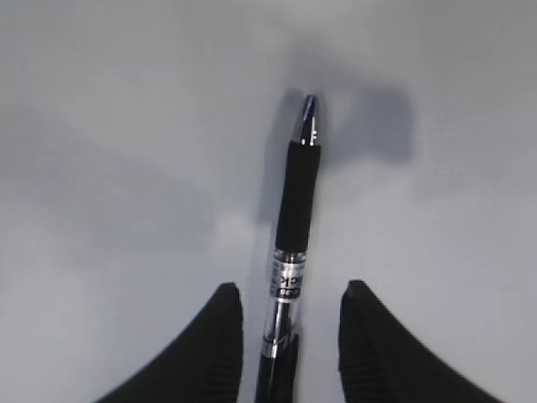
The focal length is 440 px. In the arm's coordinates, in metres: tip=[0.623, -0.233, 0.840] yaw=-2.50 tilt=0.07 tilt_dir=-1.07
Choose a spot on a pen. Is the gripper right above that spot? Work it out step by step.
Pen: at (273, 397)
Where the gripper would land: (285, 237)
Gap right in the image: about -0.004 m
Gap up in the image: about -0.064 m
Image right, in the arm's axes = (cos(yaw), sin(yaw)) = (cos(-2.50), sin(-2.50)) = (-0.801, -0.598)
Image up, in the arm's axes = (-sin(yaw), cos(yaw)) = (0.598, -0.801)
Move = gap right * image right + gap up * image up = -0.004 * (-0.801, -0.598) + (-0.064) * (0.598, -0.801) = (-0.035, 0.054) m
New position = tip + move = (0.623, -0.233) + (-0.035, 0.054) = (0.588, -0.179) m
Distance to move = sqrt((-0.035)^2 + 0.054^2) = 0.064 m
Lined up (within 0.02 m)? 0.064 >= 0.02, so no
